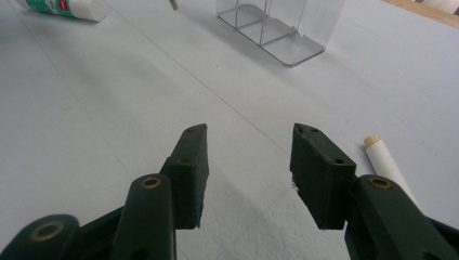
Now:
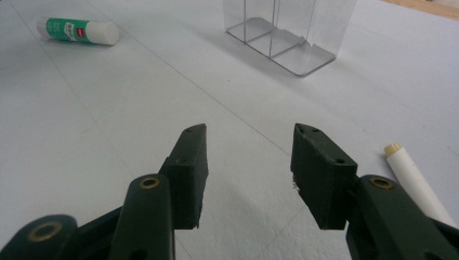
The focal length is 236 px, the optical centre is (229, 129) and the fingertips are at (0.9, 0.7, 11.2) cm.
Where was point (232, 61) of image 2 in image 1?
[222, 46]
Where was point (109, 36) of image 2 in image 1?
[95, 11]
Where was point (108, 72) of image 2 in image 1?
[93, 49]
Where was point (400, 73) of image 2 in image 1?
[383, 68]
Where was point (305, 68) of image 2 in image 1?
[294, 58]
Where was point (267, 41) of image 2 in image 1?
[259, 29]
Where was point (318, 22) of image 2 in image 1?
[310, 13]
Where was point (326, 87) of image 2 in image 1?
[314, 78]
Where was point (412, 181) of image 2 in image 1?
[388, 172]
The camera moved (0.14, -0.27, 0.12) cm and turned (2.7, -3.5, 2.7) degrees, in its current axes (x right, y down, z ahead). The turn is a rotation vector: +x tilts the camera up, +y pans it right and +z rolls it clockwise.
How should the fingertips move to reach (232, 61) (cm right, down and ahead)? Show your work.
Match in image 1: (222, 46)
Lens distortion: small
With the camera's turn undone = (222, 46) rotated by (-2.7, 3.5, -2.7) degrees = (233, 58)
Parallax in y = 58 - 61 = -3 px, too small to triangulate
Estimated depth: about 24.9 cm
Right of the camera = (x - centre x) * depth / focal length = (232 - 229) * 24.9 / 236 = 0.3 cm
Down from the camera = (y - centre y) * depth / focal length = (61 - 129) * 24.9 / 236 = -7.2 cm
Offset = (right, down, depth) - fingertips = (0.3, -7.2, 24.9) - (0.9, 0.7, 11.2) = (-0.6, -7.9, 13.7) cm
Between the fingers? no
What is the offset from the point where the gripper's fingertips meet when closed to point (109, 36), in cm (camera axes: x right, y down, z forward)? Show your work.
Match in image 1: (95, 11)
Lens distortion: small
With the camera's turn undone = (95, 11) rotated by (-2.7, 3.5, -2.7) degrees = (111, 34)
Parallax in x = 111 - 109 = 2 px, too small to triangulate
Estimated depth: about 27.4 cm
Right of the camera = (x - centre x) * depth / focal length = (109 - 229) * 27.4 / 236 = -13.9 cm
Down from the camera = (y - centre y) * depth / focal length = (36 - 129) * 27.4 / 236 = -10.8 cm
Offset = (right, down, depth) - fingertips = (-13.9, -10.8, 27.4) - (0.9, 0.7, 11.2) = (-14.8, -11.5, 16.2) cm
Between the fingers? no
